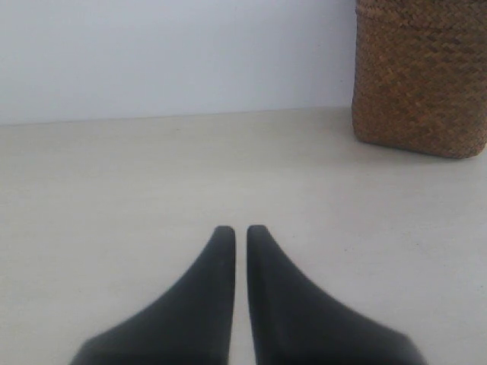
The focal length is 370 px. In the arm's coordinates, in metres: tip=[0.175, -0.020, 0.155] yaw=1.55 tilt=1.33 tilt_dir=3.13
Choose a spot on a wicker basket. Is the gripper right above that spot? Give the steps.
Wicker basket: at (420, 95)
Where the gripper would land: below the picture
Error right in the picture ≈ 0.219 m
Error up in the picture ≈ 0.357 m
Picture right, in the arm's axes = (cos(yaw), sin(yaw)) = (cos(1.55), sin(1.55)) = (0.021, 1.000)
Picture up, in the arm's axes = (-sin(yaw), cos(yaw)) = (-1.000, 0.021)
Move = error right * picture right + error up * picture up = 0.219 * (0.021, 1.000) + 0.357 * (-1.000, 0.021) = (-0.352, 0.226) m
Target = tip + move = (0.175, -0.020) + (-0.352, 0.226) = (-0.177, 0.206) m
Distance to move = sqrt((-0.352)^2 + 0.226^2) = 0.418 m
Lined up (within 0.02 m)? 0.418 >= 0.02, so no
